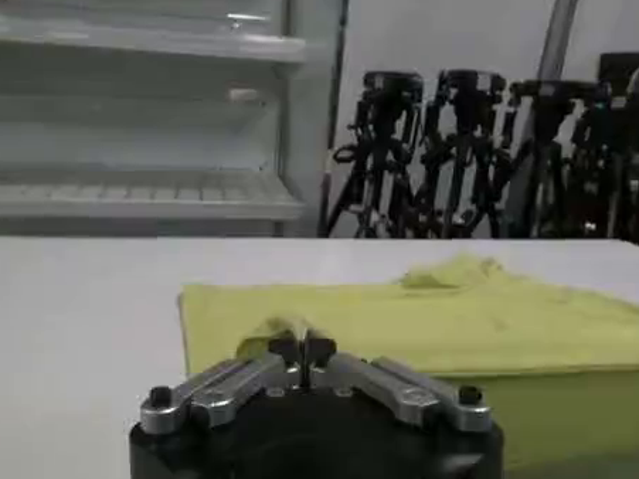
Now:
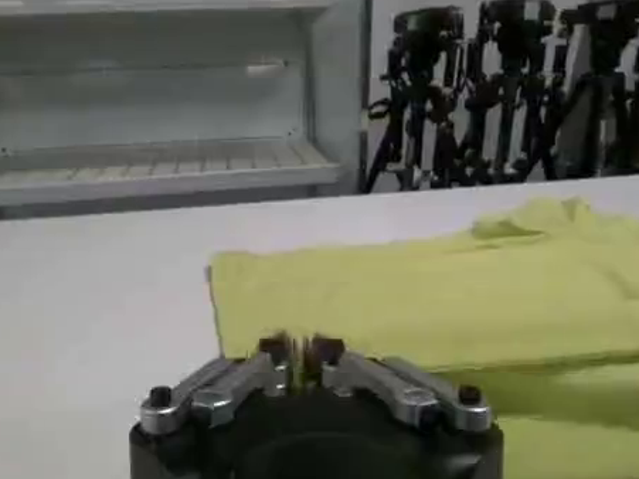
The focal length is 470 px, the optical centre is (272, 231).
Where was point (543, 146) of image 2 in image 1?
[489, 201]
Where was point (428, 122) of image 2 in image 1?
[387, 172]
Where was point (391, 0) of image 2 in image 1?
[364, 55]
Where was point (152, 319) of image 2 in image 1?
[130, 336]
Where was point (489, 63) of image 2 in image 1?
[445, 123]
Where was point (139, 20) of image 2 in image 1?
[129, 51]
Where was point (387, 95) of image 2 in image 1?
[353, 142]
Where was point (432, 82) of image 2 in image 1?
[394, 136]
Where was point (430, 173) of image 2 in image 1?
[385, 217]
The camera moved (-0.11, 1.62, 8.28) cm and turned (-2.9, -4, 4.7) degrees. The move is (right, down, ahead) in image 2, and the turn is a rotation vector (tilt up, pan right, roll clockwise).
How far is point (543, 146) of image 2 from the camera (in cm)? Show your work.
Same point in image 1: (489, 201)
Lens distortion: small
Corrected for the turn = (489, 201) rotated by (2.9, 4, -4.7) degrees = (527, 156)
Disparity in x = 527 - 543 = -16 px
Pixels from centre = 527 - 272 = 255 px
Depth = (focal length × move right - pixels from centre × move ahead) / disparity = (470 × (-0.11) - 255 × 8.28) / (-16) = (-51.7 - 2111.4) / (-16) = -2163.1 / (-16) = 135.2 cm
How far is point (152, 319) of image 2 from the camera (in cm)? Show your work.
Same point in image 1: (130, 336)
Lens distortion: small
Corrected for the turn = (130, 336) rotated by (2.9, 4, -4.7) degrees = (174, 319)
Disparity in x = 174 - 152 = 22 px
Pixels from centre = 174 - 272 = -98 px
Depth = (focal length × move right - pixels from centre × move ahead) / disparity = (470 × (-0.11) - (-98) × 8.28) / 22 = (-51.7 - (-811.44)) / 22 = 759.74 / 22 = 34.5 cm
